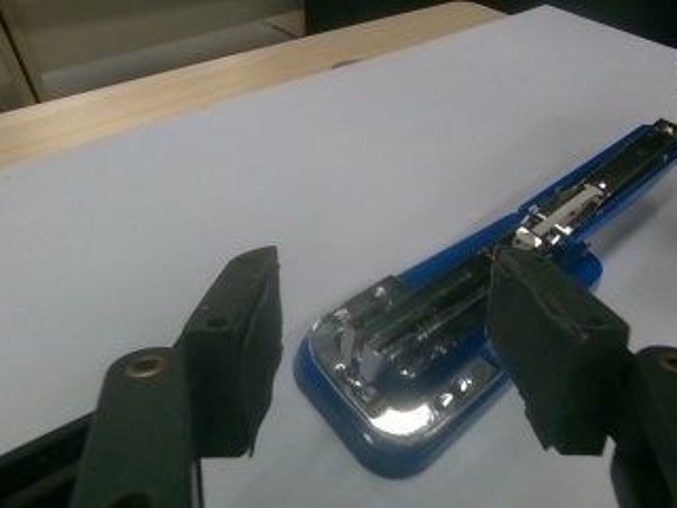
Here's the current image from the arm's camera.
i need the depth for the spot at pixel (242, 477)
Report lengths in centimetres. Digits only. 13.5
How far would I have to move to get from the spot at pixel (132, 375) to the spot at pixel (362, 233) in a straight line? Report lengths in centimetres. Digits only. 15.3
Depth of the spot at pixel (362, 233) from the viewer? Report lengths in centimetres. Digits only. 21.2
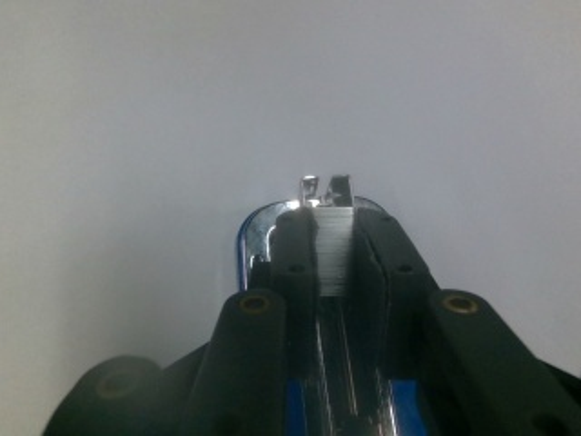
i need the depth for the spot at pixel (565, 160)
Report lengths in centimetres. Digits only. 16.5
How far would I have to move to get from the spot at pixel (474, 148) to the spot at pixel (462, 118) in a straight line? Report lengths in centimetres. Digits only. 1.5
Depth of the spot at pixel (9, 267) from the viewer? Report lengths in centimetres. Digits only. 14.3
